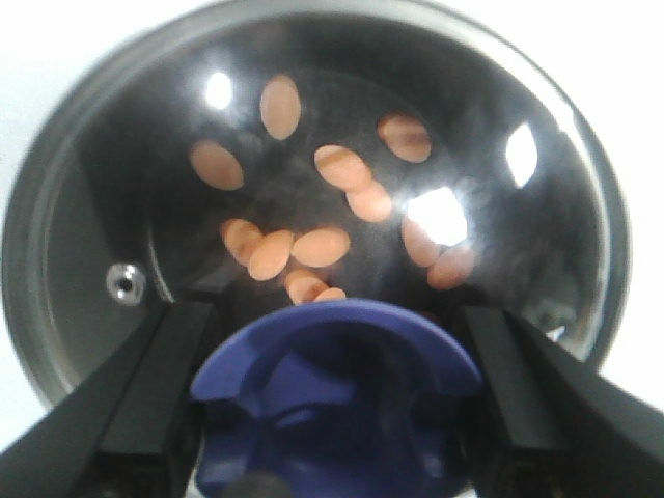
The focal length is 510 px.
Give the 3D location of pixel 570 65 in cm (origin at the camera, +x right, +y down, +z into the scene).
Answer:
(10.6, -7.2, 23.0)

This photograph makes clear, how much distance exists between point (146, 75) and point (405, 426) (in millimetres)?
122

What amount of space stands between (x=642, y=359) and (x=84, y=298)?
0.867 ft

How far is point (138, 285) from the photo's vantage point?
8.38 inches

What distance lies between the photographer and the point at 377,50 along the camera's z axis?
20.2cm

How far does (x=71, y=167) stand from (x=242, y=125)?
81mm

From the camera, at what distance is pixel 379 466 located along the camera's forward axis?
0.095 meters

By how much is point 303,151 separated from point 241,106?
0.033m

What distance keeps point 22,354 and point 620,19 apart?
0.266 meters

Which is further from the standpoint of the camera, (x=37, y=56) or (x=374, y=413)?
(x=37, y=56)

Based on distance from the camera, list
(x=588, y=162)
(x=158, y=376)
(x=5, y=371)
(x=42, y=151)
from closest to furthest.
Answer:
(x=158, y=376) < (x=42, y=151) < (x=588, y=162) < (x=5, y=371)

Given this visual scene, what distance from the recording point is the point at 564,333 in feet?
0.765

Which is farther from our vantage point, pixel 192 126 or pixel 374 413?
pixel 192 126

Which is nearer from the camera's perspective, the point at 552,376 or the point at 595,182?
the point at 552,376

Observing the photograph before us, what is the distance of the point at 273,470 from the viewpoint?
3.75 inches

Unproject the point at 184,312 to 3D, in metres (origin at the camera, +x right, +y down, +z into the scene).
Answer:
(-0.030, 0.018, 0.103)

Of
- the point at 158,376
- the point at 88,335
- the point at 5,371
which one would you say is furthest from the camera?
the point at 5,371

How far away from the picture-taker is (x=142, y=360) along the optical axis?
89 mm

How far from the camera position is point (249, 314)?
237mm

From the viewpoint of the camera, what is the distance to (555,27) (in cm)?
22.6

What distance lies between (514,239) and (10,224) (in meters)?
0.195

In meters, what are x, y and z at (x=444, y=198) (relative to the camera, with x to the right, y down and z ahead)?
(0.051, -0.013, 0.233)

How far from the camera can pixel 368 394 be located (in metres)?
0.098
